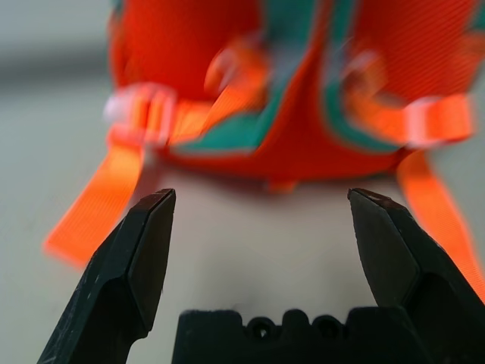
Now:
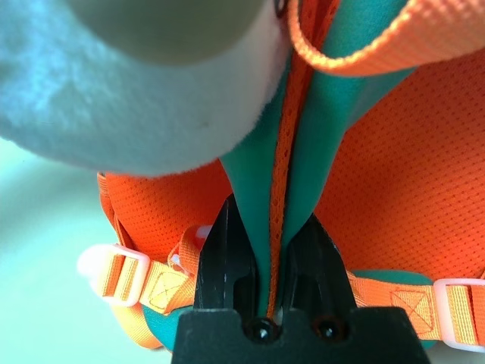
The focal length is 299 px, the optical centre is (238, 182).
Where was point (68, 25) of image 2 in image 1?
out of view
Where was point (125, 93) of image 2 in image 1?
out of view
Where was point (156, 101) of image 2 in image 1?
out of view
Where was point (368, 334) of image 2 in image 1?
on the gripper
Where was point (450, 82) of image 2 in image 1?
out of view
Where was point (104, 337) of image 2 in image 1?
out of view
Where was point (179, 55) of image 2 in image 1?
out of view
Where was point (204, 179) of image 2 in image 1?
out of view
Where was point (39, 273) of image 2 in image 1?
out of view
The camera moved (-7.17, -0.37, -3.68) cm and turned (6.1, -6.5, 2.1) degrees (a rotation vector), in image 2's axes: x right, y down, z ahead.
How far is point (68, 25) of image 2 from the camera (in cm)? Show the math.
Same point in image 1: out of view, so can't triangulate
Estimated depth ≈ 4.1 cm
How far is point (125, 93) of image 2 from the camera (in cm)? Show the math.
Same point in image 1: out of view, so can't triangulate
Estimated depth ≈ 4.6 cm
